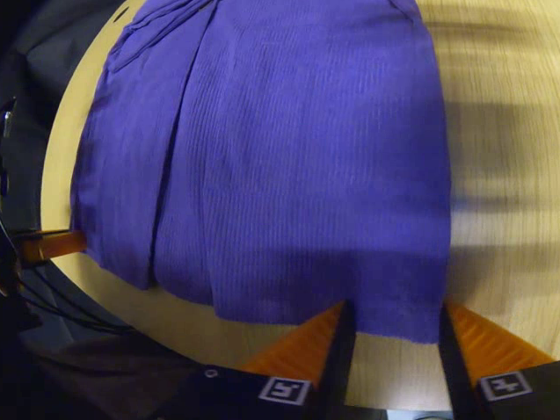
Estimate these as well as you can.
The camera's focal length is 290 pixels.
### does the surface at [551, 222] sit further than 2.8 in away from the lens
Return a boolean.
True

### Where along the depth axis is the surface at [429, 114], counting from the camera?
The depth is 0.118 m.

